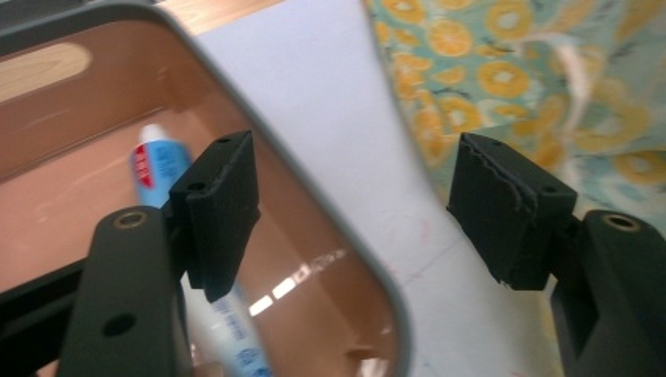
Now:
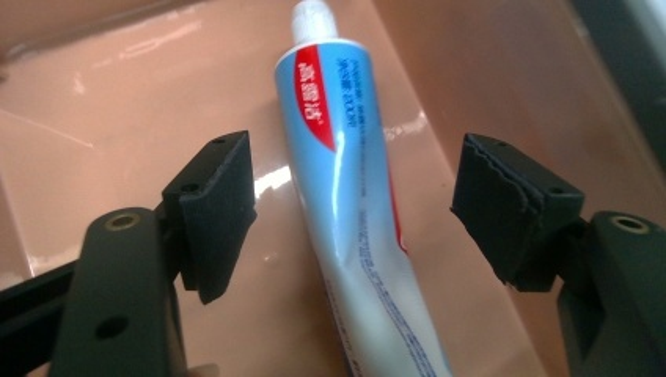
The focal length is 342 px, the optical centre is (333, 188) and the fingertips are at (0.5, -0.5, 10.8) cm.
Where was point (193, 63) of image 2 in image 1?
[89, 173]
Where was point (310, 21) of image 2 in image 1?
[148, 135]
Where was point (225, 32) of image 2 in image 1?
[109, 153]
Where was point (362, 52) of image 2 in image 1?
[174, 143]
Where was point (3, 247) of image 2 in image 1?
out of view
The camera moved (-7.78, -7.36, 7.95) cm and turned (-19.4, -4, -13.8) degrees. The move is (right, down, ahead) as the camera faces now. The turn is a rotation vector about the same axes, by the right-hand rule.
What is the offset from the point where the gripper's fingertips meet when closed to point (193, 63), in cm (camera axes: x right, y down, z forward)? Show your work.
Same point in image 1: (89, 173)
Lens distortion: small
Corrected for the turn = (89, 173) rotated by (19.4, 4, 13.8) degrees = (126, -6)
Parallax in y = -6 - 63 = -69 px
Pixels from centre = -6 - 188 = -194 px
Depth = (focal length * move down - pixels from centre * move ahead) / parallax = (342 * (-7.36) - (-194) * 7.95) / (-69) = (-2517.12 - (-1542.3)) / (-69) = -974.82 / (-69) = 14.1 cm
Right of the camera = (x - centre x) * depth / focal length = (193 - 333) * 14.1 / 342 = -5.8 cm
Down from the camera = (y - centre y) * depth / focal length = (63 - 188) * 14.1 / 342 = -5.2 cm
From the fingertips = (right, down, depth) - fingertips = (-5.8, -5.2, 14.1) - (0.5, -0.5, 10.8) = (-6.3, -4.7, 3.3) cm
Is that point where the fingertips would close? no
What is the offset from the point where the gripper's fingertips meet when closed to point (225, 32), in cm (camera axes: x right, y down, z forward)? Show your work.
Same point in image 1: (109, 153)
Lens distortion: small
Corrected for the turn = (109, 153) rotated by (19.4, 4, 13.8) degrees = (147, -25)
Parallax in x = 147 - 225 = -78 px
Pixels from centre = 147 - 333 = -186 px
Depth = (focal length * move right - pixels from centre * move ahead) / parallax = (342 * (-7.78) - (-186) * 7.95) / (-78) = (-2660.76 - (-1478.7)) / (-78) = -1182.06 / (-78) = 15.2 cm
Right of the camera = (x - centre x) * depth / focal length = (225 - 333) * 15.2 / 342 = -4.8 cm
Down from the camera = (y - centre y) * depth / focal length = (32 - 188) * 15.2 / 342 = -6.9 cm
From the fingertips = (right, down, depth) - fingertips = (-4.8, -6.9, 15.2) - (0.5, -0.5, 10.8) = (-5.3, -6.4, 4.4) cm
Is that point where the fingertips would close? no
